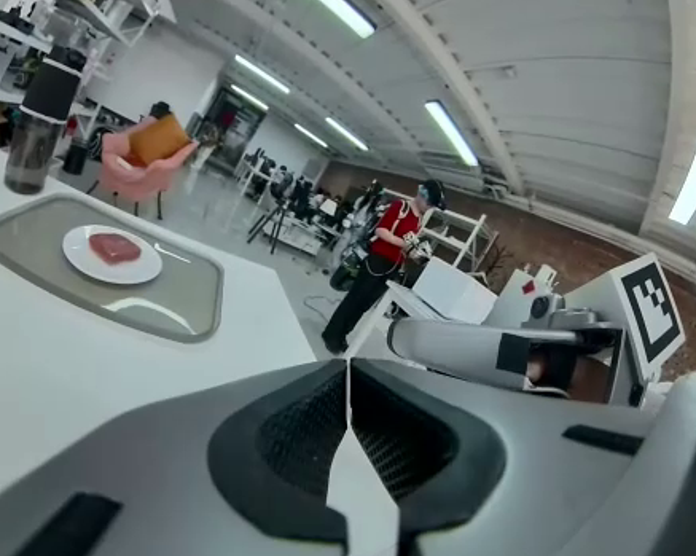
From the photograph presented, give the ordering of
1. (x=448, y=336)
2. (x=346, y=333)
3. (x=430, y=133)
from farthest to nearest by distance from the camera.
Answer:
(x=430, y=133)
(x=346, y=333)
(x=448, y=336)

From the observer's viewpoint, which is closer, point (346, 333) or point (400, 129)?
point (346, 333)

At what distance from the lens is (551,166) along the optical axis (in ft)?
7.587

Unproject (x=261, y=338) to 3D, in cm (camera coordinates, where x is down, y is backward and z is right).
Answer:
(9.9, -37.7, -13.6)

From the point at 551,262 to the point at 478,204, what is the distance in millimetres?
1570

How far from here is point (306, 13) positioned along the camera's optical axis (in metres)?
1.851

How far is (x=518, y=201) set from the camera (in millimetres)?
3014

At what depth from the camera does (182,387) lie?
221 mm

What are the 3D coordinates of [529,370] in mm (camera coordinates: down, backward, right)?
(53, -111, 96)

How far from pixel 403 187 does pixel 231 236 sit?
3216mm

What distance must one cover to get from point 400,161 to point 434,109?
240.6 cm

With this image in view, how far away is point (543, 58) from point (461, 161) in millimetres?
2530

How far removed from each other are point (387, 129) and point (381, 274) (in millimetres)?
3617

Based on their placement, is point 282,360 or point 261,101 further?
point 261,101

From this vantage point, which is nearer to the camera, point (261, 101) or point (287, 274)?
point (287, 274)

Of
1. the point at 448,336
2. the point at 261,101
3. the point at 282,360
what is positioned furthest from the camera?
the point at 261,101

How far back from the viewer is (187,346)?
0.888 ft

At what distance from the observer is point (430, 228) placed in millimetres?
4171

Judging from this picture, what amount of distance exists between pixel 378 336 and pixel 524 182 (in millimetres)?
3243

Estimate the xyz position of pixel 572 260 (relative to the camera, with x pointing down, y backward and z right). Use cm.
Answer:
(-11.0, -256.6, 303.1)

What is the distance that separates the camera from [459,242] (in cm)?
335.8

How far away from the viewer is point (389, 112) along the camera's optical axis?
343.4 centimetres

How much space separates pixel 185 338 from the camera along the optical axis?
273 millimetres
